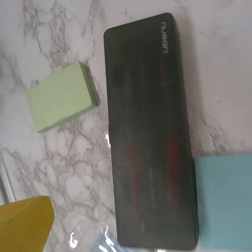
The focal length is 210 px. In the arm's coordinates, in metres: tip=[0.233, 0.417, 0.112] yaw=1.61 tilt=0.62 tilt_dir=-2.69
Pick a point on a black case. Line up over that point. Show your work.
Black case: pixel (148, 131)
Spot straight below the gripper: (180, 181)
Offset right in the picture ~ -0.026 m
Offset up in the picture ~ 0.041 m
Picture right, in the arm's axes = (cos(yaw), sin(yaw)) = (cos(1.61), sin(1.61)) = (-0.039, 0.999)
Picture up, in the arm's axes = (-sin(yaw), cos(yaw)) = (-0.999, -0.039)
Move = offset right * picture right + offset up * picture up = -0.026 * (-0.039, 0.999) + 0.041 * (-0.999, -0.039) = (-0.040, -0.028) m
New position = tip + move = (0.233, 0.417) + (-0.040, -0.028) = (0.193, 0.389) m
Length of the move = sqrt((-0.040)**2 + (-0.028)**2) = 0.049 m
Lined up before moving (within 0.02 m)? 0.049 >= 0.02, so no
